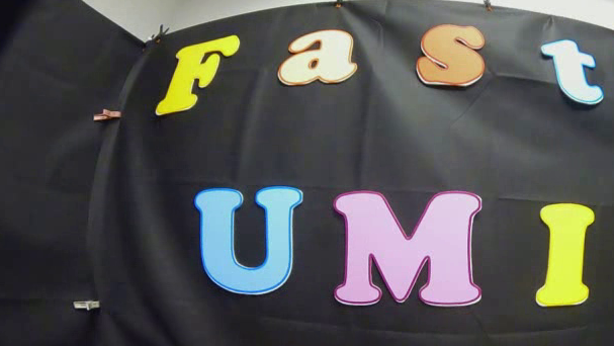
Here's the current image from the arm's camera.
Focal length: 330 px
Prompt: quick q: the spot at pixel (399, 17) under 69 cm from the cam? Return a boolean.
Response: false

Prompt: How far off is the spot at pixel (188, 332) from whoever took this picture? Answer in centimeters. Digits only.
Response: 91.1

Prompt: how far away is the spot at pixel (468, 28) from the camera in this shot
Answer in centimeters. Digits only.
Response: 85.9

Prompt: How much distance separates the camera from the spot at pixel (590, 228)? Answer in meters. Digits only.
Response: 0.601

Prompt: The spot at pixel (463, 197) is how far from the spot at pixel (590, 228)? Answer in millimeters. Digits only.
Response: 376

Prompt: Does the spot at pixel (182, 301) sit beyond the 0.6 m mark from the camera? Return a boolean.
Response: true

